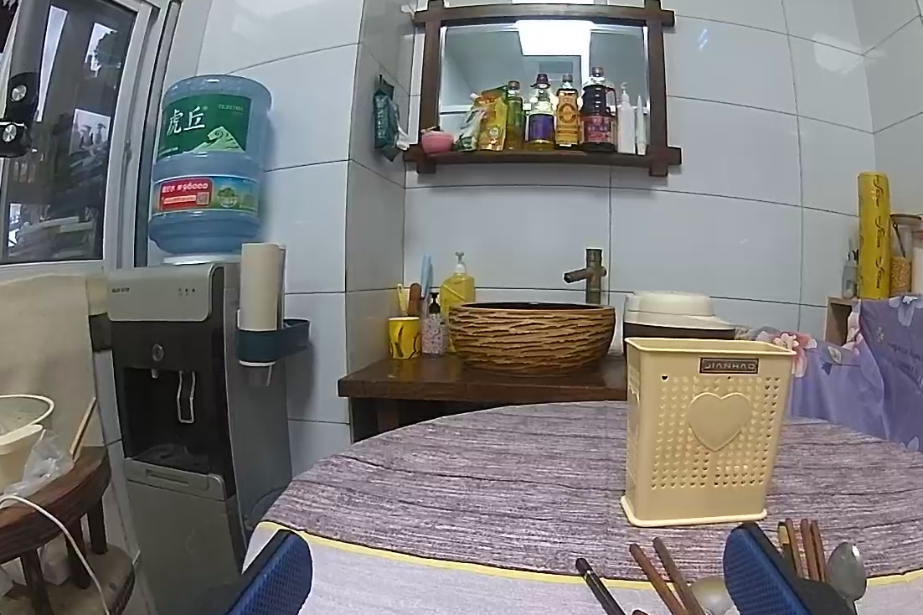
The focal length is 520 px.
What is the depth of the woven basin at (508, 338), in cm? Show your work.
Physical size ≈ 14.3 cm
Edges: (531, 373), (532, 302)
Size in the image = √((532 - 531)² + (373 - 302)²) = 71 px
Depth = focal length · physical size / size in the image = 520 · 14.3 / 71 = 104.7 cm
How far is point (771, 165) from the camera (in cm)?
128.8
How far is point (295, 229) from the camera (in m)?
1.050
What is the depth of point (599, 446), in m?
0.630
